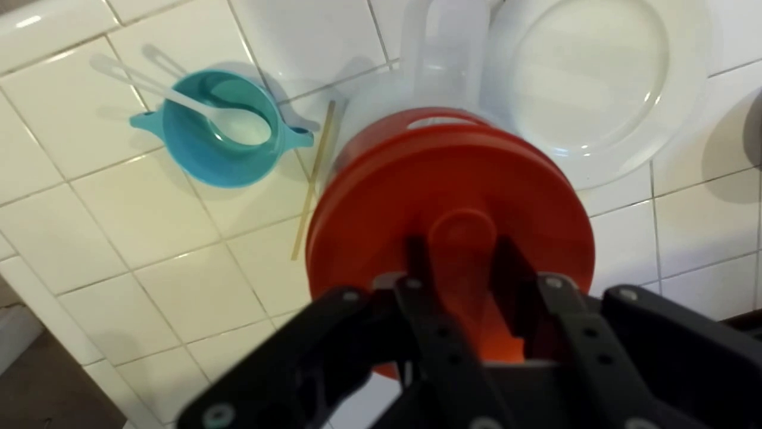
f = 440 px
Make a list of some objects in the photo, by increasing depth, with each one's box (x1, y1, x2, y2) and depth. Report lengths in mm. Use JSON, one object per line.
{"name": "blue bowl", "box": [130, 70, 314, 188], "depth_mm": 376}
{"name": "white plastic spoon", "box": [90, 54, 271, 145], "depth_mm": 394}
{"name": "white plate", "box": [480, 0, 710, 189], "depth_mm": 406}

